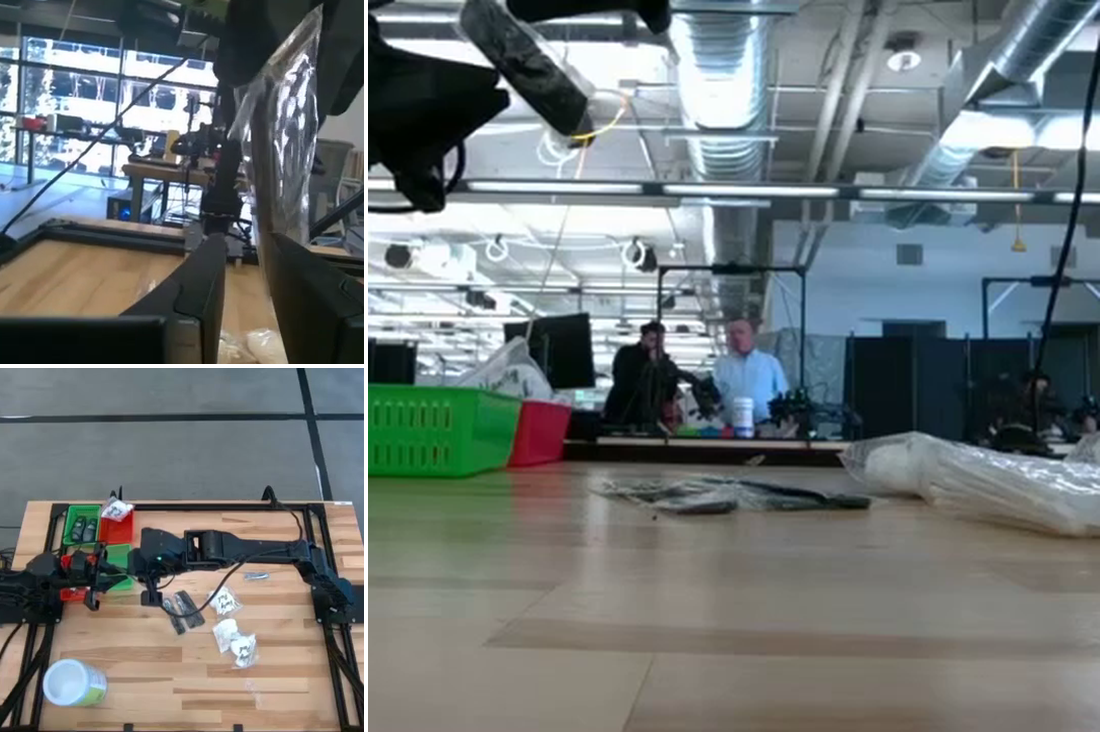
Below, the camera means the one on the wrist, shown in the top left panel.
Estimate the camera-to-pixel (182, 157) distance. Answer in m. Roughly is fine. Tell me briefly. Around 2.0 metres.
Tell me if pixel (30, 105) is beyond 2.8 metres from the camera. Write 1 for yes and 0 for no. 1
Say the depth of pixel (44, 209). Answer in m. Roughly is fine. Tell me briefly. I'd estimate 3.6 metres.
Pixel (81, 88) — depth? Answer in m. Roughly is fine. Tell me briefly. About 4.6 metres.
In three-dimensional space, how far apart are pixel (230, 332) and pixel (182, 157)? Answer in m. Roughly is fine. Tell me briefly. 1.6 metres
